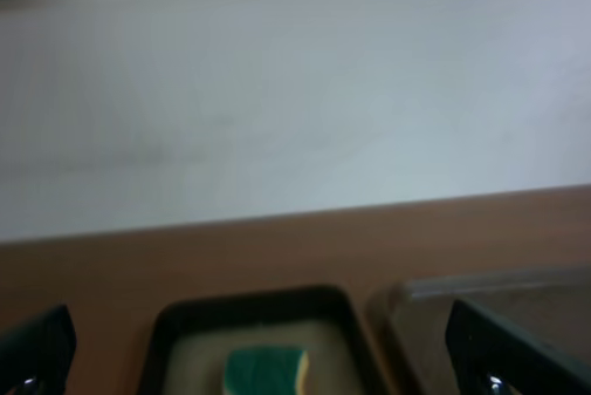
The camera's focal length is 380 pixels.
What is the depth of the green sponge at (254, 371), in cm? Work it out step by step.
Physical span: about 6.6 cm
Edges: (225, 371), (306, 371)
Span in pixels = 306 - 225 = 81 px
Depth = focal length * physical span / span in pixels = 380 * 6.6 / 81 = 31.0 cm
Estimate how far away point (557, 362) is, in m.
0.06
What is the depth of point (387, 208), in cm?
64.4
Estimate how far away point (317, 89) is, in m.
0.59
